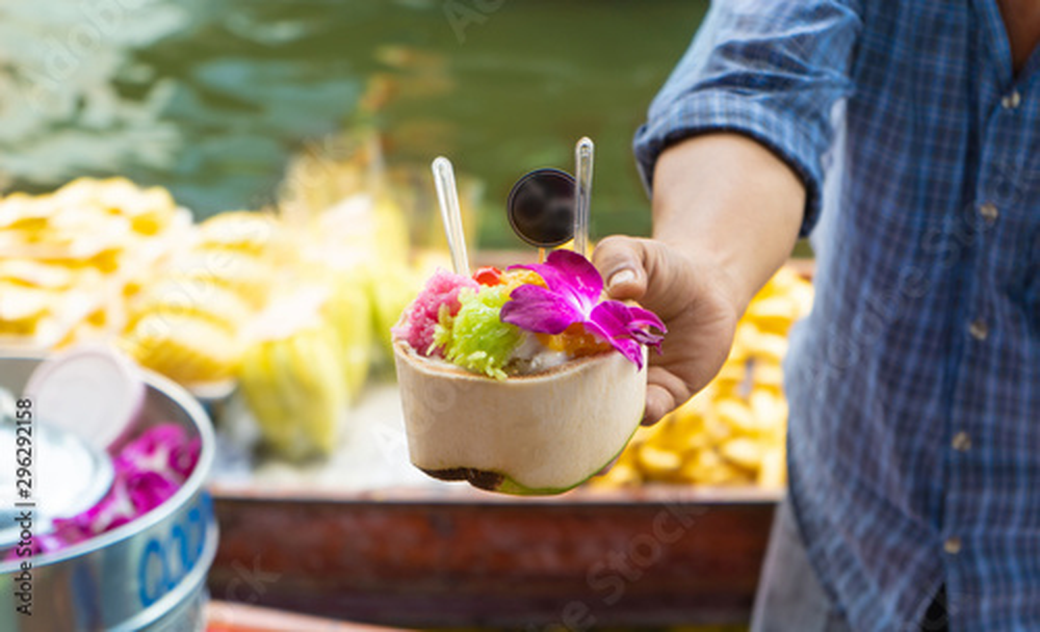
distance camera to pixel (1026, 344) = 99.0 centimetres.
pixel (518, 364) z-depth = 73.5 centimetres.
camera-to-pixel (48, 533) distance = 85.0 centimetres.
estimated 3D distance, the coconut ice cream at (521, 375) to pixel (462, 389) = 3.0 centimetres.
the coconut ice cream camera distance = 73.1 centimetres.
